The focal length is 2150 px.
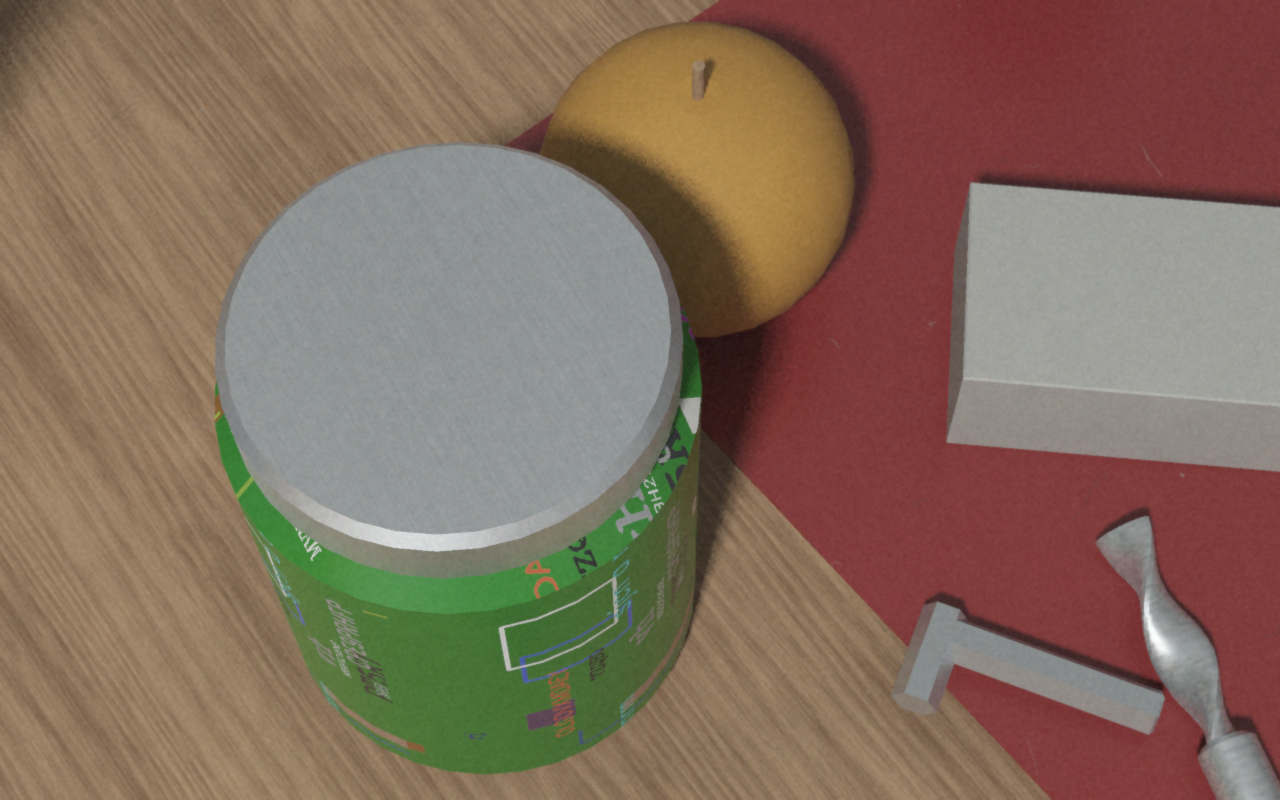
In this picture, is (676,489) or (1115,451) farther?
(1115,451)

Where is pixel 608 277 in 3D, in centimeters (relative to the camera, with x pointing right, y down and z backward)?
(-0.5, -2.1, -36.1)

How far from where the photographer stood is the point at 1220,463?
0.465m

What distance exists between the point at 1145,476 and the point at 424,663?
0.175 metres

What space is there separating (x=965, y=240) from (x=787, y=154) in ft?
0.171

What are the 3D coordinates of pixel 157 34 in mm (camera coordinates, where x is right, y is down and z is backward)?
(-118, -89, -525)

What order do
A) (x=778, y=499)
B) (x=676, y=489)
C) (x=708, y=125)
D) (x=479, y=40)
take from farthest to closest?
(x=479, y=40) > (x=778, y=499) > (x=708, y=125) > (x=676, y=489)

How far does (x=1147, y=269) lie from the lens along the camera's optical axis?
0.455 metres

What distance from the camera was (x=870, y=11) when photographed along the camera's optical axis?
525 millimetres

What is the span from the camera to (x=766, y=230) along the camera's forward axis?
437mm

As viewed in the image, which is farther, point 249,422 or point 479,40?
point 479,40

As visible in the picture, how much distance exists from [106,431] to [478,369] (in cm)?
15.2

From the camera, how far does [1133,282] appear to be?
45.4 centimetres

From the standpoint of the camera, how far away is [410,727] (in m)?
0.412

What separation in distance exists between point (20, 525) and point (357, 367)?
144 mm

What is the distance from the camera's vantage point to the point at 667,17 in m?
0.525

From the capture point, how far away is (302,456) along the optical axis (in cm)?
34.6
